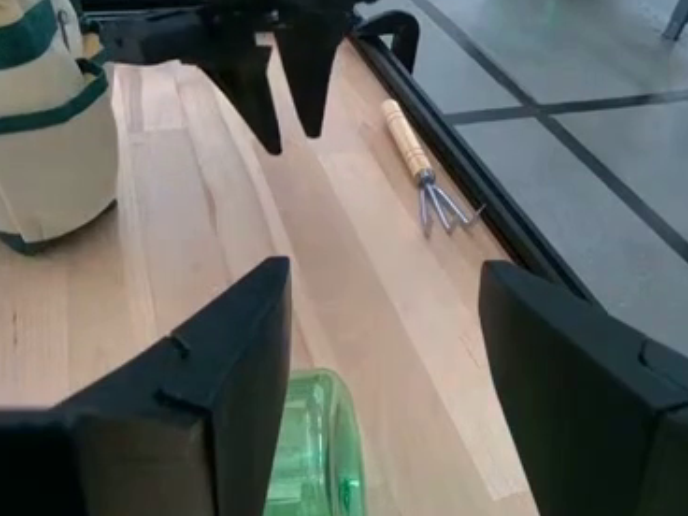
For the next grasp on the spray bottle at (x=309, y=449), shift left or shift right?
left
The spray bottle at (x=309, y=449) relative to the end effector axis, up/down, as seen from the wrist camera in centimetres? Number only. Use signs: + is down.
+11.1
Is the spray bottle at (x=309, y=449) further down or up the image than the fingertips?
down
